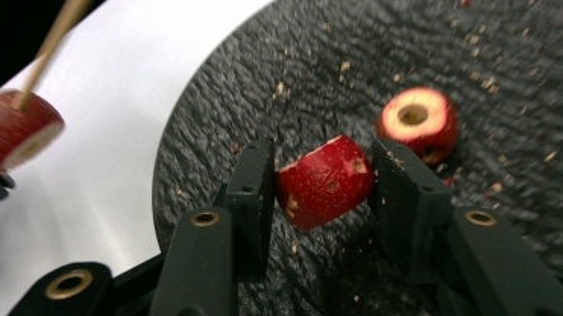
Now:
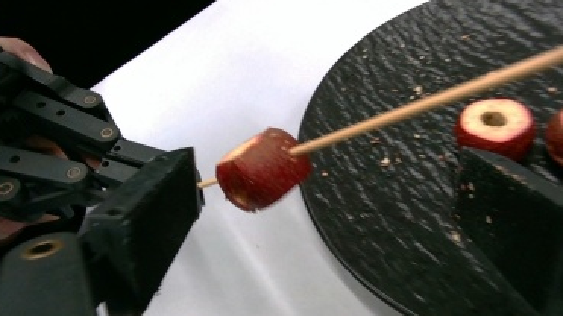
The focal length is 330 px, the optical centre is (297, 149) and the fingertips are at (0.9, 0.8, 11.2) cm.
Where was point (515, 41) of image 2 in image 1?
[369, 28]
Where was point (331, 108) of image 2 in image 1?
[194, 117]
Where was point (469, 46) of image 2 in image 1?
[329, 35]
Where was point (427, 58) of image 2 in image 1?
[290, 52]
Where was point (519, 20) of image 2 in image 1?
[375, 5]
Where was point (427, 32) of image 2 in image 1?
[292, 23]
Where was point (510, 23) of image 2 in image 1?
[366, 9]
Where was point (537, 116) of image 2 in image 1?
[373, 114]
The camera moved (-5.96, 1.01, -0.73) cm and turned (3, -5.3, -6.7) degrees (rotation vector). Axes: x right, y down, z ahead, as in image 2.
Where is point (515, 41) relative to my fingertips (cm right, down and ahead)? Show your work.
Same point in image 1: (369, 28)
Lens distortion: small
Corrected for the turn = (369, 28) rotated by (-3, 5.3, 6.7) degrees = (413, 55)
Disparity in x = 413 − 515 = -102 px
Pixels from centre = 413 − 297 = 116 px
Depth = (focal length × move right − pixels from centre × move ahead) ÷ disparity = (330 × (-5.96) − 116 × (-0.73)) ÷ (-102) = (-1966.8 − (-84.68)) ÷ (-102) = -1882.12 ÷ (-102) = 18.5 cm
Right of the camera = (x − centre x) × depth ÷ focal length = (515 − 297) × 18.5 ÷ 330 = 12.2 cm
Down from the camera = (y − centre y) × depth ÷ focal length = (41 − 149) × 18.5 ÷ 330 = -6.1 cm
From the fingertips = (right, down, depth) − fingertips = (12.2, -6.1, 18.5) − (0.9, 0.8, 11.2) = (11.3, -6.9, 7.3) cm
Would the fingertips close on that exact spot? no
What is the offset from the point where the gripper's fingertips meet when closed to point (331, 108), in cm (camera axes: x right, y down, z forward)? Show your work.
Same point in image 1: (194, 117)
Lens distortion: small
Corrected for the turn = (194, 117) rotated by (-3, 5.3, 6.7) degrees = (230, 125)
Disparity in x = 230 − 331 = -101 px
Pixels from centre = 230 − 297 = -67 px
Depth = (focal length × move right − pixels from centre × move ahead) ÷ disparity = (330 × (-5.96) − (-67) × (-0.73)) ÷ (-101) = (-1966.8 − 48.91) ÷ (-101) = -2015.71 ÷ (-101) = 20.0 cm
Right of the camera = (x − centre x) × depth ÷ focal length = (331 − 297) × 20.0 ÷ 330 = 2.1 cm
Down from the camera = (y − centre y) × depth ÷ focal length = (108 − 149) × 20.0 ÷ 330 = -2.5 cm
From the fingertips = (right, down, depth) − fingertips = (2.1, -2.5, 20.0) − (0.9, 0.8, 11.2) = (1.2, -3.3, 8.8) cm
Would the fingertips close on that exact spot? no
